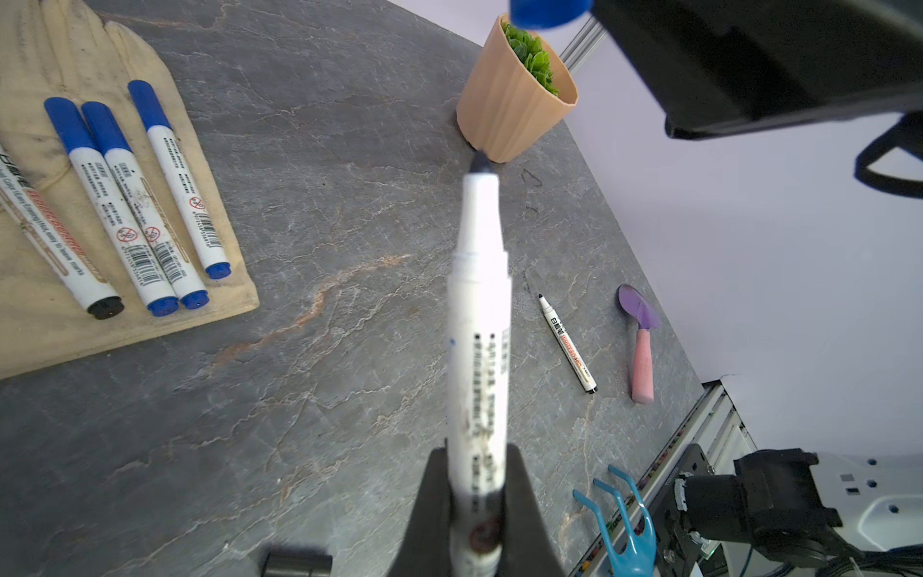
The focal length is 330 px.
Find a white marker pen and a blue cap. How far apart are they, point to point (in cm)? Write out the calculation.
White marker pen: at (549, 313), depth ≈ 39.3 cm
Blue cap: at (149, 106), depth ≈ 21.6 cm
Offset across the image ≈ 34.4 cm
Depth offset = 39.3 - 21.6 = 17.7 cm
Straight-line distance = sqrt(offset across the image^2 + depth offset^2) = sqrt(34.4^2 + 17.7^2) = 38.7 cm
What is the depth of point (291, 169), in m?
0.283
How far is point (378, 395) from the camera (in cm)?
24.9
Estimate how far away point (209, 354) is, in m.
0.200
